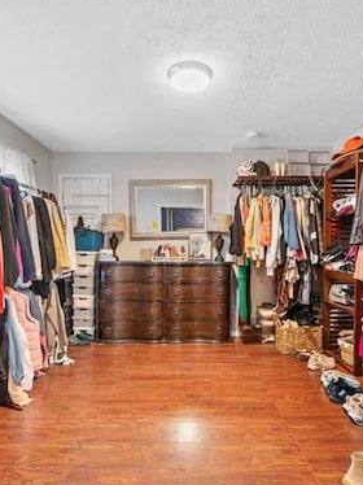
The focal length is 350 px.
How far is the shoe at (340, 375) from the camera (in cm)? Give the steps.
Edge pixels: (319, 379), (359, 382)
Physical span across the view ≈ 29.3 cm
Span in the image = √((359 − 319)² + (382 − 379)²) = 40 px
Depth = focal length × physical span / span in the image = 350 × 29.3 / 40 = 256.4 cm
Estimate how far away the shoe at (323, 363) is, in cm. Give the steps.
Edge pixels: (306, 362), (336, 364)
Physical span across the view ≈ 25.7 cm
Span in the image = √((336 − 306)² + (364 − 362)²) = 30 px
Depth = focal length × physical span / span in the image = 350 × 25.7 / 30 = 299.8 cm
